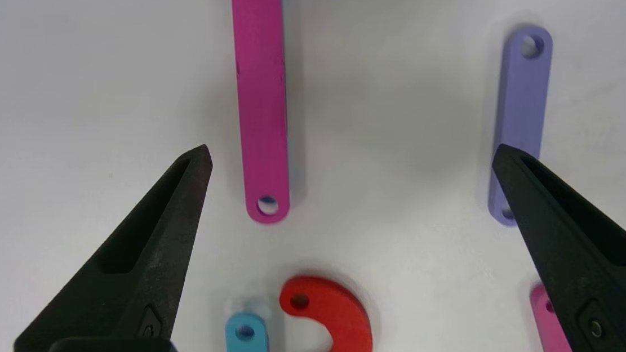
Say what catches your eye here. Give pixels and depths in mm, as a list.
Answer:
- pink strip [260,95]: 154 mm
- purple strip [522,118]: 155 mm

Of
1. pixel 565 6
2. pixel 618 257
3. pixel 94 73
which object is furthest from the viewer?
pixel 94 73

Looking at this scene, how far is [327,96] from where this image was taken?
16.6cm

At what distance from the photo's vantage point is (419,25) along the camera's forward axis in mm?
157

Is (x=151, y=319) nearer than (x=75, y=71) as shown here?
Yes

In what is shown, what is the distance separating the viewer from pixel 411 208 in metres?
0.17

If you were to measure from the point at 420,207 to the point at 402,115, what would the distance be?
4.5 centimetres

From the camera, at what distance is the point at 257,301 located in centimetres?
18.9

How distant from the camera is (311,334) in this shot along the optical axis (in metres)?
0.19

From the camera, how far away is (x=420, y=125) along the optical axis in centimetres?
16.5

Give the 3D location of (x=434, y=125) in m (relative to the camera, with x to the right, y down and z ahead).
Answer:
(0.056, -0.023, 0.165)

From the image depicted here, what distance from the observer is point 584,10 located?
0.492 ft

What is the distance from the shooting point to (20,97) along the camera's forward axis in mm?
178

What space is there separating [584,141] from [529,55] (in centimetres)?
4.9

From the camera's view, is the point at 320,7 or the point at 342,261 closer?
the point at 320,7

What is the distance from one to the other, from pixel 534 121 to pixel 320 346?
5.98 inches

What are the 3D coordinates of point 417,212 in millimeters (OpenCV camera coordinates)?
(50, 18, 174)

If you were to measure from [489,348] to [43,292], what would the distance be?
23.8cm
